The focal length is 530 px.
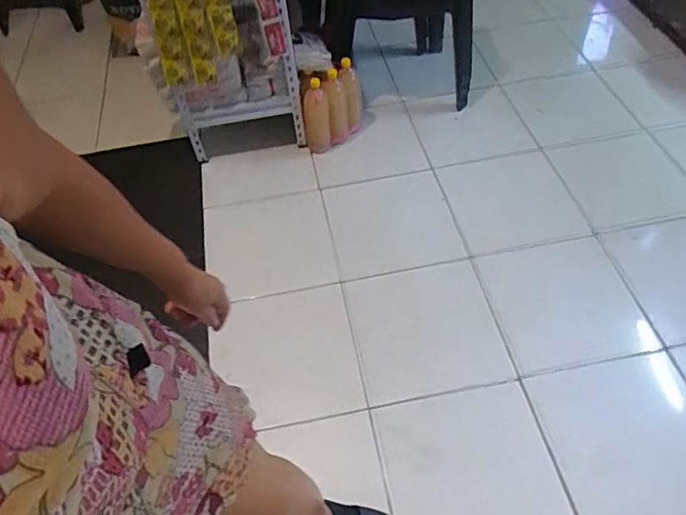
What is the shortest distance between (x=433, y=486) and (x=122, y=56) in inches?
88.17

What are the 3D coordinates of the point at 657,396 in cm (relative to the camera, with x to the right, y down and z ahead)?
(77.1, 33.9, 130.6)

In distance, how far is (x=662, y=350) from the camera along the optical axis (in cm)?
136.1

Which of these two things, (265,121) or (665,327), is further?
(265,121)

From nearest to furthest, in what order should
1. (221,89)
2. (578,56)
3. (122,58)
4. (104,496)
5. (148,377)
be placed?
(104,496)
(148,377)
(221,89)
(578,56)
(122,58)

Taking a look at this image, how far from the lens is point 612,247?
1545 mm

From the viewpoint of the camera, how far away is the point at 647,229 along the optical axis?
1.61m

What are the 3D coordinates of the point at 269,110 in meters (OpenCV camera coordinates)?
(-0.244, -0.486, 1.770)

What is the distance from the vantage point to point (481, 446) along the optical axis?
1282mm

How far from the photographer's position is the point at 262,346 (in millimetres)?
1390

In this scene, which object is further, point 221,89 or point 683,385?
point 221,89

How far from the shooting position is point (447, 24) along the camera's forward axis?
1.83 metres

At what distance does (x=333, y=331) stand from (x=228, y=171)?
2.639 feet

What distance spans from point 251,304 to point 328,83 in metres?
0.77

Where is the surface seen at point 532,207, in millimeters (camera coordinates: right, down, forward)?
(640, -170, 1807)

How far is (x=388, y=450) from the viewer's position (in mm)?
1283

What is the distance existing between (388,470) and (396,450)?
0.05 metres

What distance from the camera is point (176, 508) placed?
0.50 meters

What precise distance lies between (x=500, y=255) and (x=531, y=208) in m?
0.36

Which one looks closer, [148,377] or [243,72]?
[148,377]

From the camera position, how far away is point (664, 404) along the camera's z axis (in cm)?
129.4

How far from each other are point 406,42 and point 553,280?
1097 mm

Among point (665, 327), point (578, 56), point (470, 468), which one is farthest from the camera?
point (578, 56)
